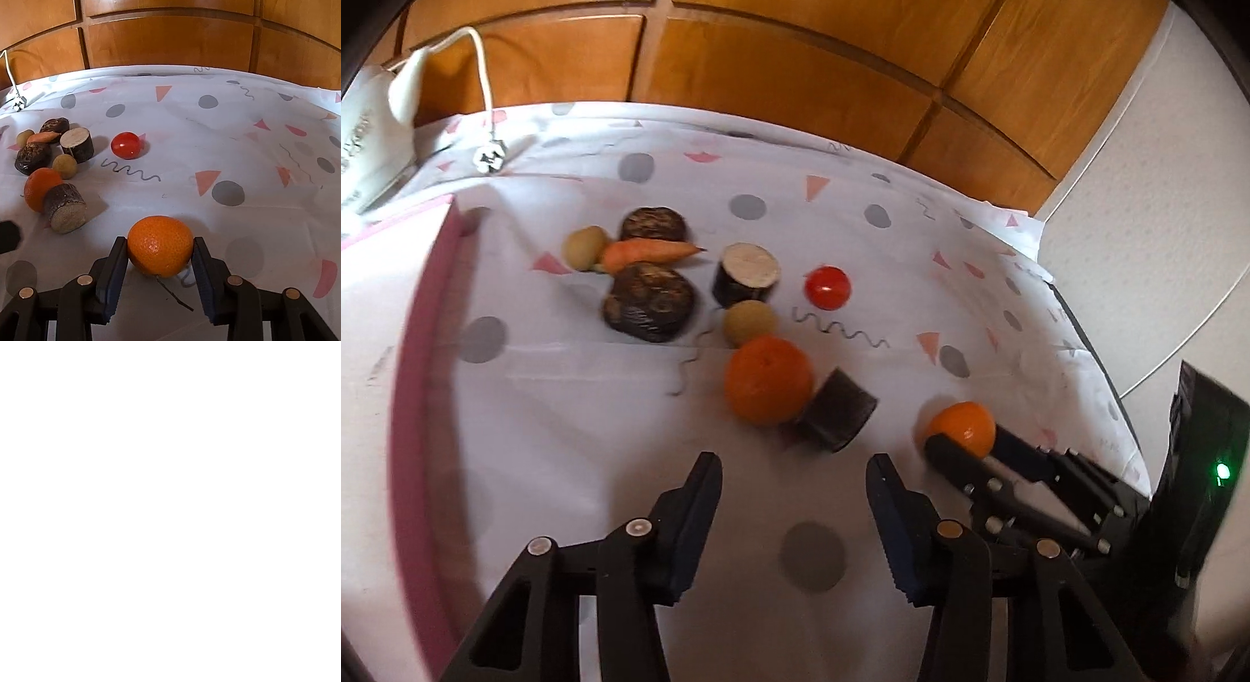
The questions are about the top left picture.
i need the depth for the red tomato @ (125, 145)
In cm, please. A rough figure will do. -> 20 centimeters
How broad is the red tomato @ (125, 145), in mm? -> 33 millimeters
